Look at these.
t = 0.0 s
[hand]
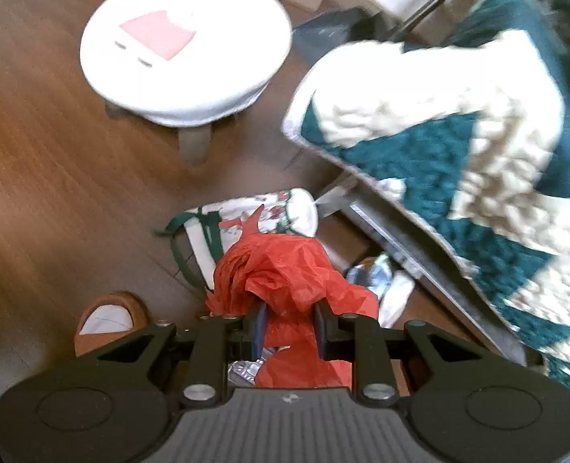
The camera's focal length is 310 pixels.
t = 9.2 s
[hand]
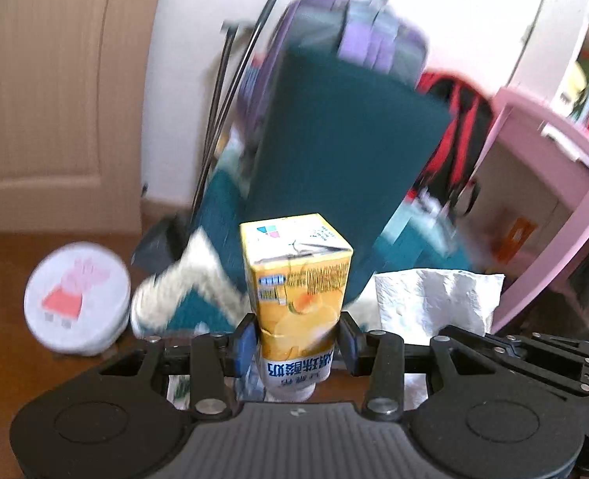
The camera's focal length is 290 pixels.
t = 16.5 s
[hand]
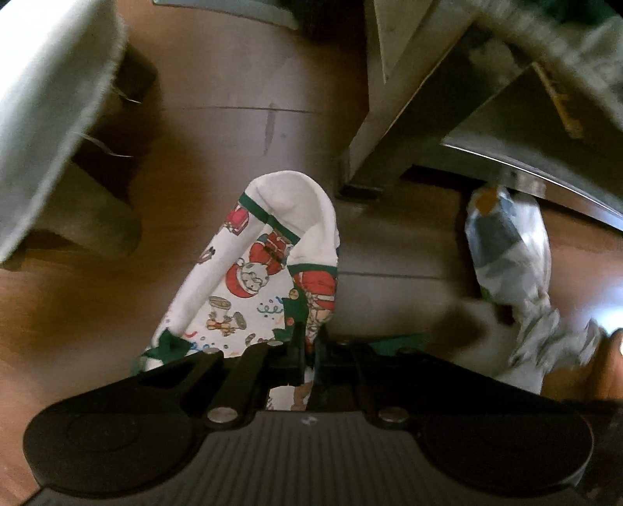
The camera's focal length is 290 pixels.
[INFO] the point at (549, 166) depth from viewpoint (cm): 14.5
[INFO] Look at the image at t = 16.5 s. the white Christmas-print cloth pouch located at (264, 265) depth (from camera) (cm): 18.7
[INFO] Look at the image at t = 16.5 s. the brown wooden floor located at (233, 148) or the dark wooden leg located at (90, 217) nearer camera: dark wooden leg
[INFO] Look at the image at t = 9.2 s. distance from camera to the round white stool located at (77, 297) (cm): 49.1
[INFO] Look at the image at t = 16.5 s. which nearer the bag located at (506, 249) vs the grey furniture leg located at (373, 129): grey furniture leg
